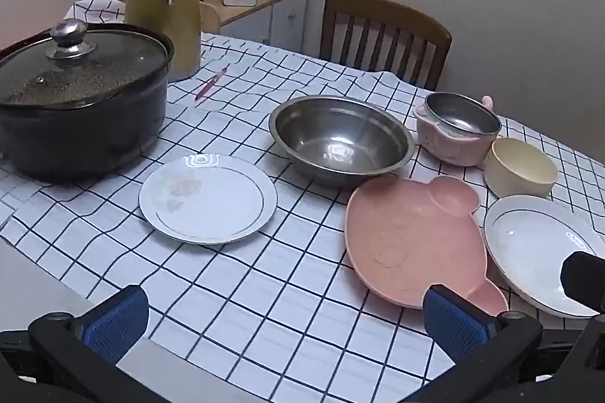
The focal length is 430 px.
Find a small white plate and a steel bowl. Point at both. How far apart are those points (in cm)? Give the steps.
Small white plate: at (204, 198), depth ≈ 49.0 cm
Steel bowl: at (340, 142), depth ≈ 60.9 cm
Difference in the image plane ≈ 19.0 cm
Depth difference = 60.9 - 49.0 = 11.9 cm
Straight-line distance = √(difference in the image plane² + depth difference²) = √(19.0² + 11.9²) = 22.4 cm
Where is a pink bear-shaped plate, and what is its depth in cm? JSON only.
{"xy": [412, 234], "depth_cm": 47.5}
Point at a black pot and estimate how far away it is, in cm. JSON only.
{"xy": [73, 100], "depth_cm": 40.5}
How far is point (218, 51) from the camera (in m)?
0.86
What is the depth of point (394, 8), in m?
1.25
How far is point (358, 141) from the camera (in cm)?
60.5
